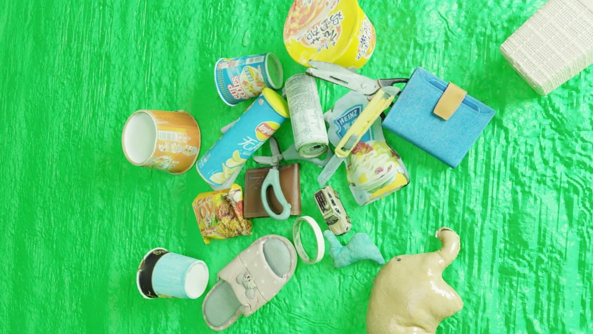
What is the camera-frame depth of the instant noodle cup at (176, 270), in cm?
90.9
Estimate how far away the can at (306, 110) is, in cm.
75.4
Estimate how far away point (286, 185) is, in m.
0.805
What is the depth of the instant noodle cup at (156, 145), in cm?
94.6
